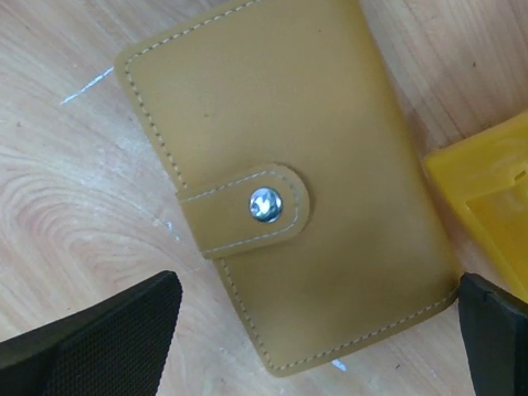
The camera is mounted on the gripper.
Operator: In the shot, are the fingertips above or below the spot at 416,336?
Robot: In the shot, the fingertips are above the spot at 416,336.
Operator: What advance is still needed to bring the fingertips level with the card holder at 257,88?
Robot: Still 1.0 in.
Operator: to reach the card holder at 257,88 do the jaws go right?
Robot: no
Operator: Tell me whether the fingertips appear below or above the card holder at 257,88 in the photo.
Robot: The fingertips appear below the card holder at 257,88 in the photo.
